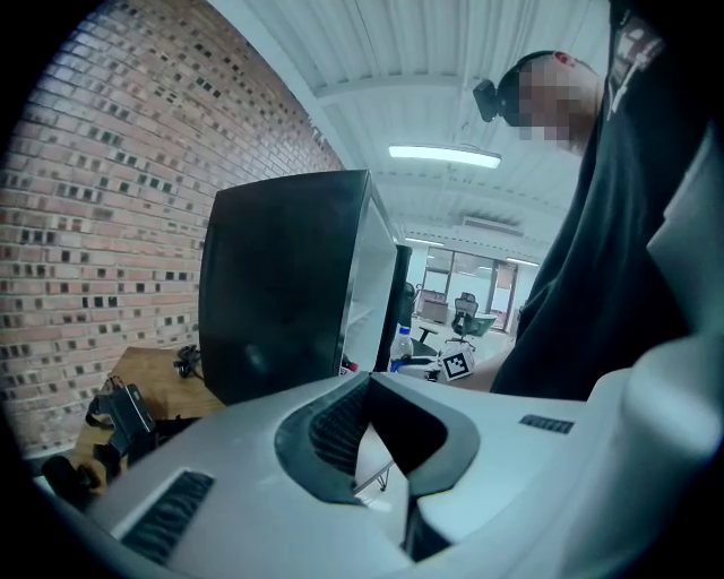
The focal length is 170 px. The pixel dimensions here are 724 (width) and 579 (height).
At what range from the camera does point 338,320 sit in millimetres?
195

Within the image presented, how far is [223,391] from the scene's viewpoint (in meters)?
0.28

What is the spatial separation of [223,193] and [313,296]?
0.33m

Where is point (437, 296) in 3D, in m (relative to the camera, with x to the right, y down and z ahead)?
(1.588, 0.231, 3.491)

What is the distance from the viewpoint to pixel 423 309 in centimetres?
344.4

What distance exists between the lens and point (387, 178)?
8.201ft

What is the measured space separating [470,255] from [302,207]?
4.12 m

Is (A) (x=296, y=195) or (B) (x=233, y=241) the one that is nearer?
(A) (x=296, y=195)

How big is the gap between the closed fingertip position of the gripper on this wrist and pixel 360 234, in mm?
146

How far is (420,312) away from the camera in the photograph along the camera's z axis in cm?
346.9

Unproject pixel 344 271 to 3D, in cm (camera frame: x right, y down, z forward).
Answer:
(-2.2, -1.6, 19.4)

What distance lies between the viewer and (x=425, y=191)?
8.589 ft

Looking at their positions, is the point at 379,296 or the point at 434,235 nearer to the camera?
the point at 379,296

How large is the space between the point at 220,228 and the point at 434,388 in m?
0.41

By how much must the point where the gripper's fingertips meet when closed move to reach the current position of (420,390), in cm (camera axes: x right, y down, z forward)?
(2.2, 0.2, -3.1)

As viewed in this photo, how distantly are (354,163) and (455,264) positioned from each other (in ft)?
9.41

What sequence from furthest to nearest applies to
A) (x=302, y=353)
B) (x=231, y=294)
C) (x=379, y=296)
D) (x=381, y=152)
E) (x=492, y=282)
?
(x=492, y=282), (x=381, y=152), (x=379, y=296), (x=231, y=294), (x=302, y=353)

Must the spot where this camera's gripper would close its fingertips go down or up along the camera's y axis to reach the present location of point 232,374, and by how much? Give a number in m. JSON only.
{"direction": "down", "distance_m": 0.121}

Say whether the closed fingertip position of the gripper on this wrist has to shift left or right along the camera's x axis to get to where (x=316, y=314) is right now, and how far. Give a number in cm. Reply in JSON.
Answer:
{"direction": "left", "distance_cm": 6.6}

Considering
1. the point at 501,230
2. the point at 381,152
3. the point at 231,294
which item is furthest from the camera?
the point at 501,230

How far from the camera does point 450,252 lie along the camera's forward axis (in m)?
3.48

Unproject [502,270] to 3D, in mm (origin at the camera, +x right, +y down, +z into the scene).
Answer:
(3262, -359, 3334)

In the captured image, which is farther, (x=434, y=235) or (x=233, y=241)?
(x=434, y=235)

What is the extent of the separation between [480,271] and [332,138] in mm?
3768

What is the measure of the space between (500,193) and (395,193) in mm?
1797

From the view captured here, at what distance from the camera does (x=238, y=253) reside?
0.825 feet

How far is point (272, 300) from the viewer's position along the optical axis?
0.23 meters
